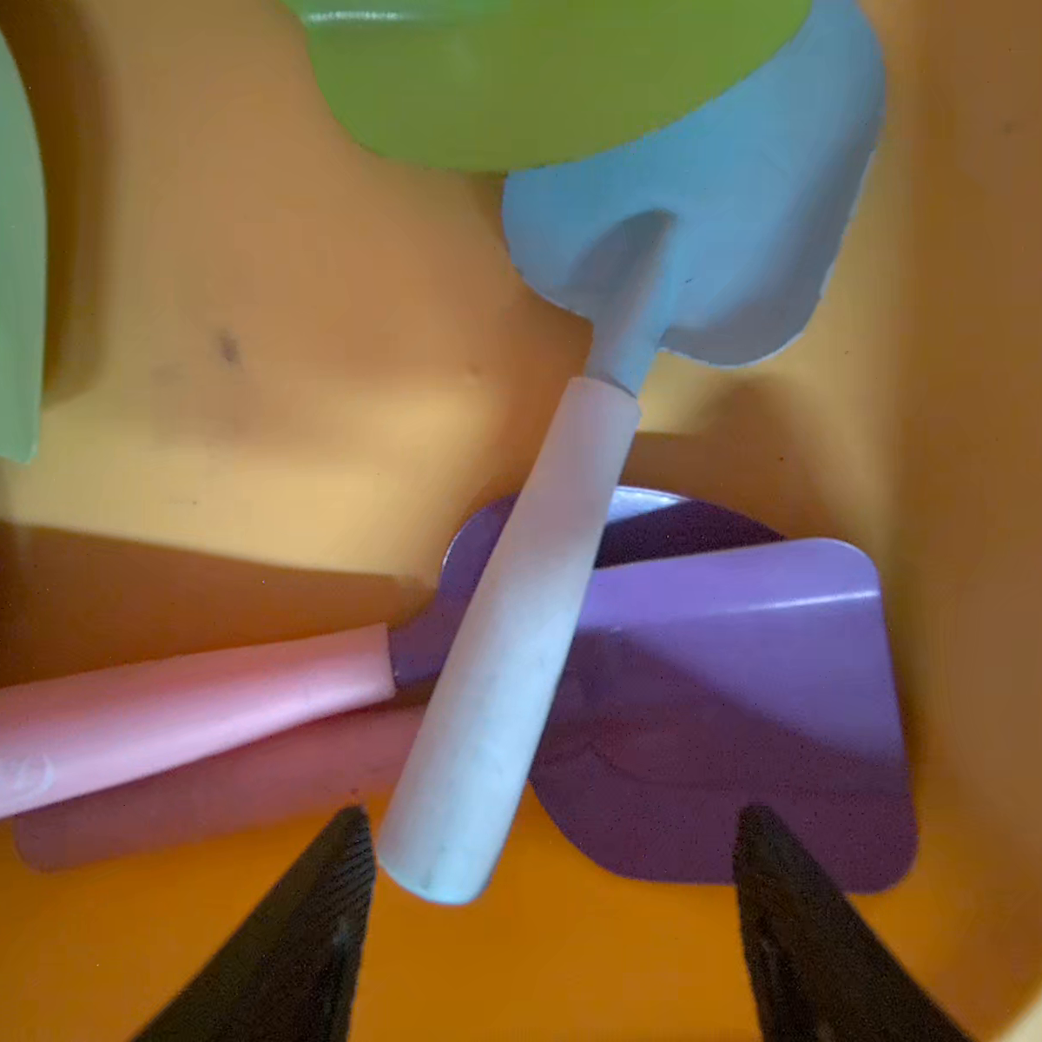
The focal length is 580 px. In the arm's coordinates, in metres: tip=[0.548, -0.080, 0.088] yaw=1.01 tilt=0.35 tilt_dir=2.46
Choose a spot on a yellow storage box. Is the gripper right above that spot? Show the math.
Yellow storage box: pixel (1014, 453)
Spot straight below the gripper: (544, 760)
Offset right in the picture ≈ 0.085 m
Offset up in the picture ≈ 0.056 m
Picture right, in the arm's axes = (cos(yaw), sin(yaw)) = (cos(1.01), sin(1.01)) = (0.532, 0.847)
Picture up, in the arm's axes = (-sin(yaw), cos(yaw)) = (-0.847, 0.532)
Move = offset right * picture right + offset up * picture up = 0.085 * (0.532, 0.847) + 0.056 * (-0.847, 0.532) = (-0.002, 0.102) m
Target = tip + move = (0.548, -0.080) + (-0.002, 0.102) = (0.546, 0.022) m
Distance to move = sqrt((-0.002)^2 + 0.102^2) = 0.102 m
Lined up (within 0.02 m)? 0.102 >= 0.02, so no
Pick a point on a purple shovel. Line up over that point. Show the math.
Purple shovel: pixel (715, 688)
Spot straight below the gripper: (544, 760)
Offset right in the picture ≈ 0.040 m
Offset up in the picture ≈ 0.006 m
Picture right, in the arm's axes = (cos(yaw), sin(yaw)) = (cos(1.01), sin(1.01)) = (0.532, 0.847)
Picture up, in the arm's axes = (-sin(yaw), cos(yaw)) = (-0.847, 0.532)
Move = offset right * picture right + offset up * picture up = 0.040 * (0.532, 0.847) + 0.006 * (-0.847, 0.532) = (0.016, 0.037) m
Target = tip + move = (0.548, -0.080) + (0.016, 0.037) = (0.564, -0.043) m
Distance to move = sqrt(0.016^2 + 0.037^2) = 0.040 m
Lined up before moving (within 0.02 m)? 0.040 >= 0.02, so no
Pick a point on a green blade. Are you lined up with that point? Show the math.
Green blade: pixel (519, 80)
Spot straight below the gripper: (544, 760)
Offset right in the picture ≈ -0.004 m
Offset up in the picture ≈ 0.129 m
Picture right, in the arm's axes = (cos(yaw), sin(yaw)) = (cos(1.01), sin(1.01)) = (0.532, 0.847)
Picture up, in the arm's axes = (-sin(yaw), cos(yaw)) = (-0.847, 0.532)
Move = offset right * picture right + offset up * picture up = -0.004 * (0.532, 0.847) + 0.129 * (-0.847, 0.532) = (-0.111, 0.065) m
Target = tip + move = (0.548, -0.080) + (-0.111, 0.065) = (0.437, -0.015) m
Distance to move = sqrt((-0.111)^2 + 0.065^2) = 0.129 m
Lined up (within 0.02 m)? 0.129 >= 0.02, so no
